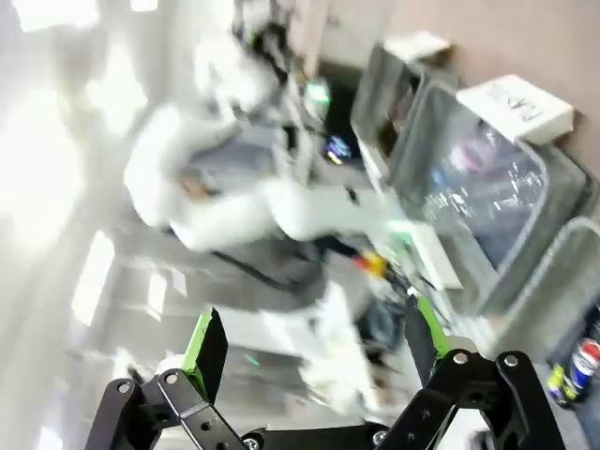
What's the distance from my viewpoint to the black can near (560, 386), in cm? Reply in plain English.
The depth of the black can near (560, 386) is 26.6 cm.
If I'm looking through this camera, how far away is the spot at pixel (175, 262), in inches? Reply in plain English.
From the viewpoint of this photo, the spot at pixel (175, 262) is 129.3 in away.
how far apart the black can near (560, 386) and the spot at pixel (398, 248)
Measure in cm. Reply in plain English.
The actual distance between the black can near (560, 386) and the spot at pixel (398, 248) is close to 63.1 cm.
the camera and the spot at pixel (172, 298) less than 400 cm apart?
yes
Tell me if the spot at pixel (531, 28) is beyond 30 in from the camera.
no
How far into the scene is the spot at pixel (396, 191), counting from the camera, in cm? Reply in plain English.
The camera sees the spot at pixel (396, 191) at a depth of 57.0 cm.
